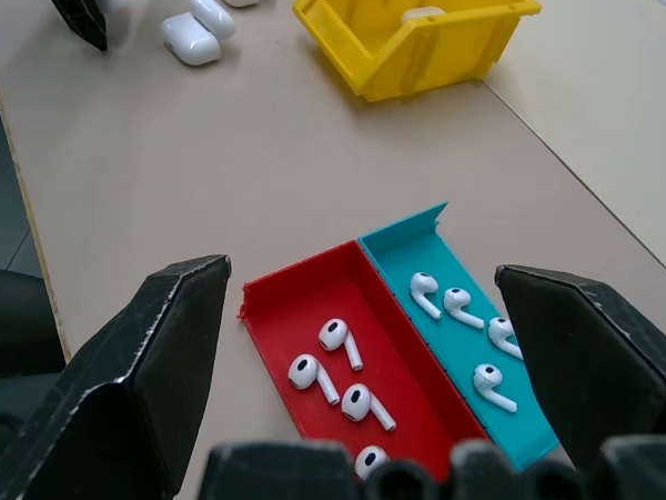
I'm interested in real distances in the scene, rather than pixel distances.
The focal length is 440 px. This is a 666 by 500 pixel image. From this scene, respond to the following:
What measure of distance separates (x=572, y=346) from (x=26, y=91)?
1.262 feet

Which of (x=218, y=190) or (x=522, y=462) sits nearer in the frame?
(x=522, y=462)

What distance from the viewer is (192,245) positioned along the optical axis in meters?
0.271

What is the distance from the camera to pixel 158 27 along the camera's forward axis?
0.383 meters

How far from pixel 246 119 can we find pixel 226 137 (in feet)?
0.081

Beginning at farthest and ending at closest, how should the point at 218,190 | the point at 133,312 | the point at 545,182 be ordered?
the point at 545,182 → the point at 218,190 → the point at 133,312

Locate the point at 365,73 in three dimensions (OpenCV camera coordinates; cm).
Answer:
(2.5, -13.5, 33.4)

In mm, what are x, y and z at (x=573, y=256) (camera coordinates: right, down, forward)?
(173, 4, 313)

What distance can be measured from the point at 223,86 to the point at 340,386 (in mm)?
256

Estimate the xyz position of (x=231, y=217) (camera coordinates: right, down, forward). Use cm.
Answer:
(-6.6, -2.1, 28.6)

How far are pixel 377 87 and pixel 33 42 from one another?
27.9cm

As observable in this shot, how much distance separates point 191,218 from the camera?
0.281 m

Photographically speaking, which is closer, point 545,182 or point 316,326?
point 316,326

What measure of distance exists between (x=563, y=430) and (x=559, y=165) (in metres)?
0.338

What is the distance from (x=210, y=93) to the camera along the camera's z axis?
347mm

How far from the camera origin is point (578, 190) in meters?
0.349

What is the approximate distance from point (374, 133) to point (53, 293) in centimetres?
24.7

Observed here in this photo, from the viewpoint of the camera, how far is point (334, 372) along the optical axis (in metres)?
0.240

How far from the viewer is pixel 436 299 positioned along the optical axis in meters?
0.276

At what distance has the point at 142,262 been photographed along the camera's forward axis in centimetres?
25.9

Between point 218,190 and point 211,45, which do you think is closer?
point 218,190

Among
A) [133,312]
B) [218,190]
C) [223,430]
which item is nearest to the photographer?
[133,312]

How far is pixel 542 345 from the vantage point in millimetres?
85
